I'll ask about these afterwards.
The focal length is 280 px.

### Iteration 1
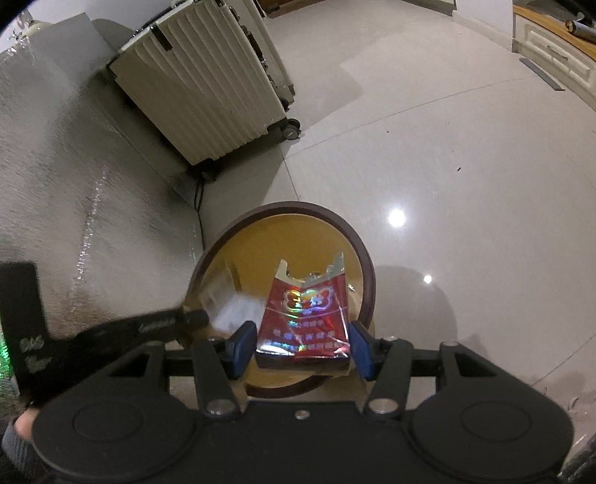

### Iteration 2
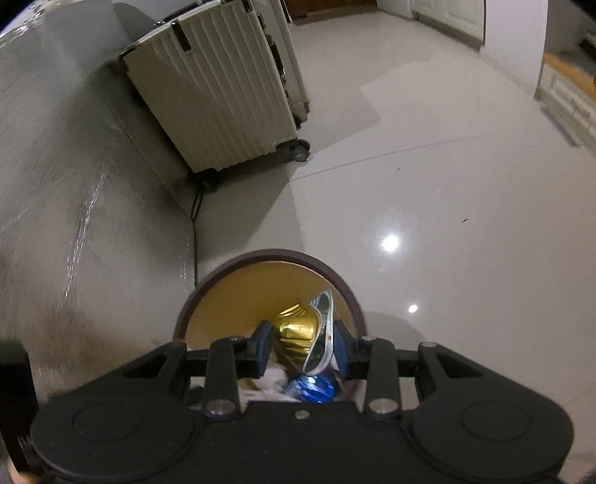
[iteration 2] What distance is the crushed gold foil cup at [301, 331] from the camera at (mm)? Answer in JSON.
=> {"answer_mm": 129}
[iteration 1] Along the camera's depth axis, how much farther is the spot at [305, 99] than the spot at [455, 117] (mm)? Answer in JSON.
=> {"answer_mm": 250}
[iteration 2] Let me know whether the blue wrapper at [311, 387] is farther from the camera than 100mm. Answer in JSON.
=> {"answer": true}
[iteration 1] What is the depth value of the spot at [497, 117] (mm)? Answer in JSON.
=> {"answer_mm": 595}
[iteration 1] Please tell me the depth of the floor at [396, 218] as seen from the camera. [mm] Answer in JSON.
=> {"answer_mm": 587}
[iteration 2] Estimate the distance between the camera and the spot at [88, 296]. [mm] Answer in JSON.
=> {"answer_mm": 313}
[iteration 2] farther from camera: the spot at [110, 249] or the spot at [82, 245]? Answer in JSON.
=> {"answer": "spot at [110, 249]"}
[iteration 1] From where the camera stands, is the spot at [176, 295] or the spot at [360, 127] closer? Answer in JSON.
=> {"answer": "spot at [176, 295]"}
